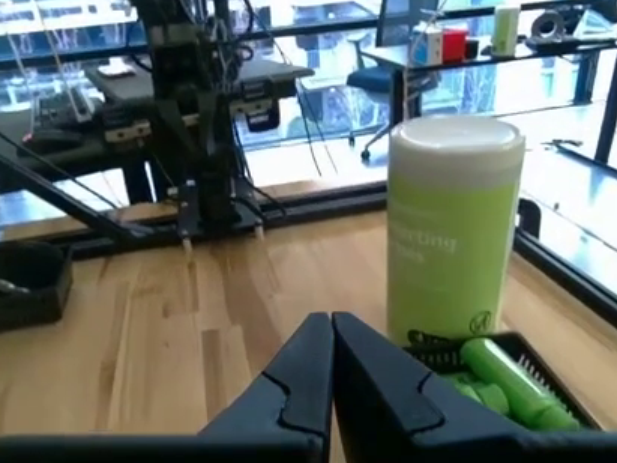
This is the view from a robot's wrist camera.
### Would you say pixel column 353, row 235 lies more than 400 millimeters from where the camera is? Return JSON.
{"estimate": true}

### Would you say pixel column 303, row 42 lies more than 6000 millimeters from where the camera is? Return JSON.
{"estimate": false}

### Would you say pixel column 323, row 206 lies more than 2000 millimeters from where the camera is? Return JSON.
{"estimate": false}

### Would you say pixel column 569, row 287 lies more than 1100 millimeters from where the camera is? Return JSON.
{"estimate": false}

### Would you say pixel column 174, row 92 lies more than 200 millimeters from where the camera is? Return JSON.
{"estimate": true}

### Would you say pixel column 57, row 121 lies more than 500 millimeters from where the camera is? Return JSON.
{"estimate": true}

### Estimate the real-world distance between pixel column 323, row 206 and pixel column 303, row 42. Report lengths in millimetres. Return JSON.
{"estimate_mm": 3044}

### Checking: how far is pixel column 388, row 411 from my camera right now, in millimetres? Return JSON.
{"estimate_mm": 64}

